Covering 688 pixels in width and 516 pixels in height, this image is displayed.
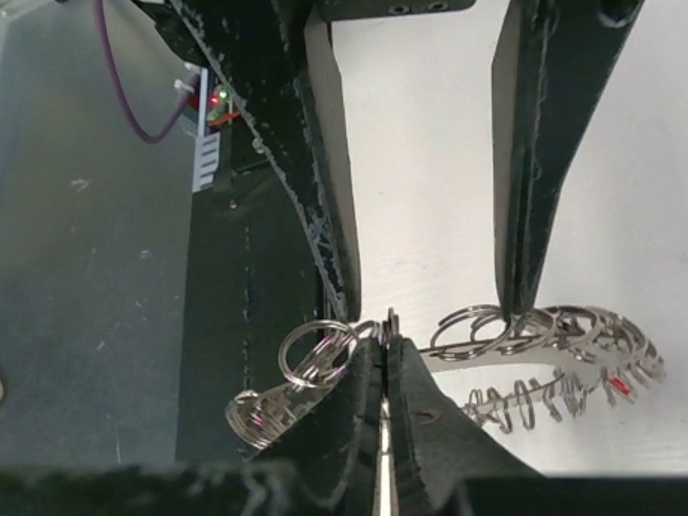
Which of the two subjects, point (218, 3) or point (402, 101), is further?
point (402, 101)

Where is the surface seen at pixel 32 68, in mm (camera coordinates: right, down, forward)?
(-375, -229, 815)

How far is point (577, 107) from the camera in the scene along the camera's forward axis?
0.12 m

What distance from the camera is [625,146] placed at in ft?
1.35

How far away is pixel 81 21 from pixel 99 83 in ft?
0.39

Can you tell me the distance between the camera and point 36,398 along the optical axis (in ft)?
2.00

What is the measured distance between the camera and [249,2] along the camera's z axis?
112mm

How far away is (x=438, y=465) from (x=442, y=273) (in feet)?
1.23

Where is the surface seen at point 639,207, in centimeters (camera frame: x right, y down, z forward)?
(18.6, -3.2, 39.5)

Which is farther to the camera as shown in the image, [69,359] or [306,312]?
[69,359]

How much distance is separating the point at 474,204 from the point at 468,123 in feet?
0.22

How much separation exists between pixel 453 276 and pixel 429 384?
1.106ft

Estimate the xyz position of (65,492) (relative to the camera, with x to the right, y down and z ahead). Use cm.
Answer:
(-1.4, 1.2, 3.3)

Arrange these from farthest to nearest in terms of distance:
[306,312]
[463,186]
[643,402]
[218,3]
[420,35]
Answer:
[420,35] > [306,312] > [463,186] > [643,402] > [218,3]

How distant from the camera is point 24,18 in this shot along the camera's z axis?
2.853ft

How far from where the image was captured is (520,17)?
12.7 cm

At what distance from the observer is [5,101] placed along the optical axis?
32.18 inches

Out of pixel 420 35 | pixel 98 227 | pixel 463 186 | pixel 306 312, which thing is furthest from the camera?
pixel 98 227

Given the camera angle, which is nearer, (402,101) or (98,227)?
(402,101)

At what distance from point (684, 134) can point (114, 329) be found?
0.48 m

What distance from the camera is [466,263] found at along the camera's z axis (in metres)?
0.44

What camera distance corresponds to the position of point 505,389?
15.59 inches
